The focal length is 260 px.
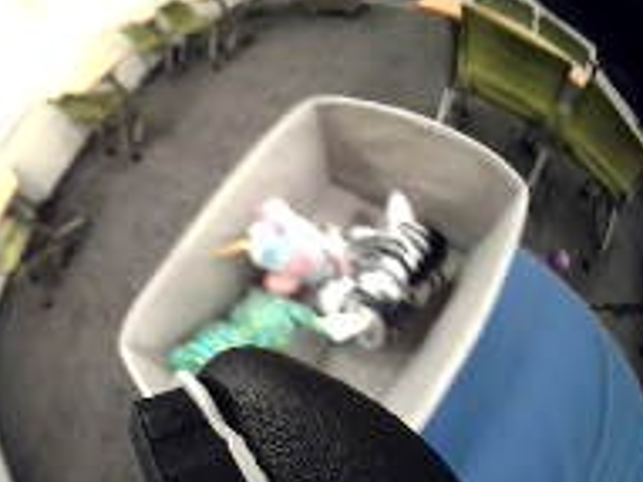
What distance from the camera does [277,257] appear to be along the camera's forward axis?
0.890ft

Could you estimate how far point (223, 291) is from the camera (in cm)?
29.3

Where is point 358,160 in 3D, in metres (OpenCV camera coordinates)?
(0.049, -0.098, 0.337)

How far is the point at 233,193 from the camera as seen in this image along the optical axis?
261 mm

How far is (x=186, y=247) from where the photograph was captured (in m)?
0.237

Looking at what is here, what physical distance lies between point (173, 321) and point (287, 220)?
17.0 cm

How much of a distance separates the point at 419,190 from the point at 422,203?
0.062 ft

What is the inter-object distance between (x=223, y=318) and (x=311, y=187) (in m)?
0.210

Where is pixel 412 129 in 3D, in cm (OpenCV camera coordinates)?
(9.7, -11.0, 26.9)

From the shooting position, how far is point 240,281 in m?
0.310

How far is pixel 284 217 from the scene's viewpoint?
0.936ft

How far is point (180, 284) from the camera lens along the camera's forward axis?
24.1cm

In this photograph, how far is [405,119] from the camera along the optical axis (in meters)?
0.264

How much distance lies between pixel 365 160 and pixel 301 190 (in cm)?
8.8

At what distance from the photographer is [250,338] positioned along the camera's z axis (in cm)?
27.8

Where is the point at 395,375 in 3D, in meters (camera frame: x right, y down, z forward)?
(0.103, 0.159, 0.315)
